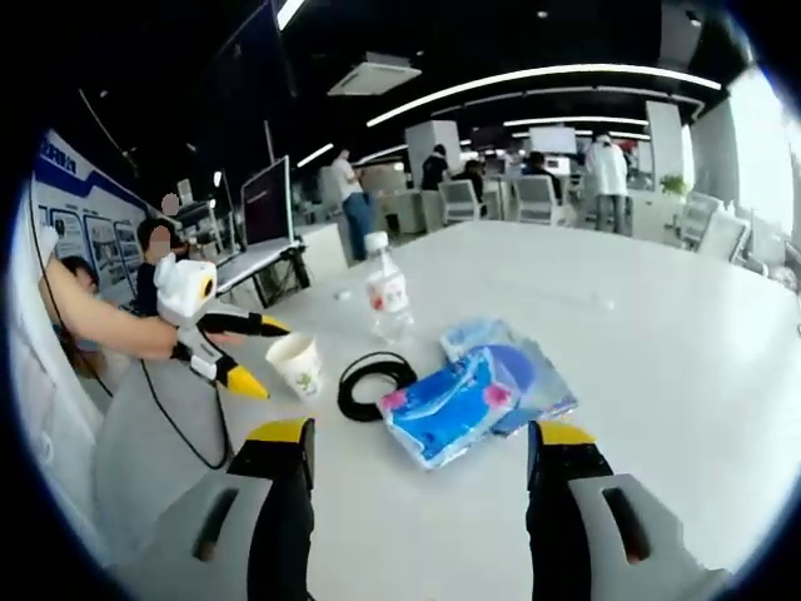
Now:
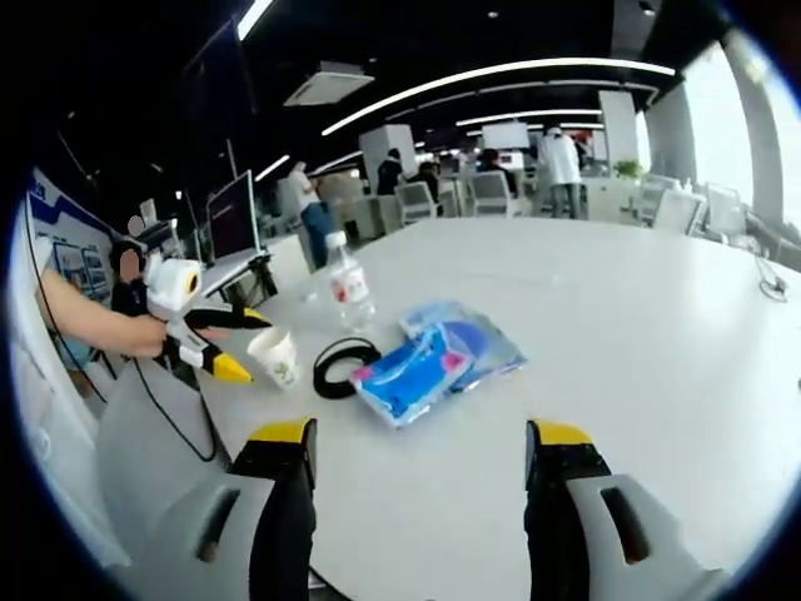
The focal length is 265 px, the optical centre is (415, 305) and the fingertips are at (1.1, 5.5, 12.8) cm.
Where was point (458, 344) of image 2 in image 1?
[504, 376]
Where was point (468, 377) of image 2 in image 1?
[513, 418]
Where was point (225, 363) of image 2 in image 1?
[240, 377]
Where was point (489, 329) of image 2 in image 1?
[538, 359]
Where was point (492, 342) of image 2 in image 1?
[540, 375]
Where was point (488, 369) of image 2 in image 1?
[536, 410]
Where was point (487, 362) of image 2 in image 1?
[534, 399]
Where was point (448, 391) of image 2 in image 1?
[489, 432]
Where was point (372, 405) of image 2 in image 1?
[403, 442]
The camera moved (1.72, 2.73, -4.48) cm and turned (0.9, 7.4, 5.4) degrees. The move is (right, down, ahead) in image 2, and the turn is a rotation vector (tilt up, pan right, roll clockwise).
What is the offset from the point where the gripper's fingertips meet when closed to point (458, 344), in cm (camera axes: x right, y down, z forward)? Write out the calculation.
Same point in image 1: (504, 376)
Lens distortion: too large to triangulate
Estimated depth ~ 32.5 cm
Right of the camera = (x - centre x) * depth / focal length = (458 - 415) * 32.5 / 265 = 5.3 cm
Down from the camera = (y - centre y) * depth / focal length = (344 - 305) * 32.5 / 265 = 4.8 cm
From the fingertips = (right, down, depth) - fingertips = (5.3, 4.8, 32.5) - (1.1, 5.5, 12.8) = (4.2, -0.7, 19.7) cm
Would closing now pinch that exact spot? no
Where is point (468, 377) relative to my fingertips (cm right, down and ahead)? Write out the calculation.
Same point in image 1: (513, 418)
Lens distortion: too large to triangulate
Estimated depth ~ 29.8 cm
Right of the camera ~ 6.2 cm
Down from the camera ~ 8.4 cm
From the fingertips = (right, down, depth) - fingertips = (6.2, 8.4, 29.8) - (1.1, 5.5, 12.8) = (5.1, 2.9, 17.0) cm
Would closing now pinch that exact spot? no
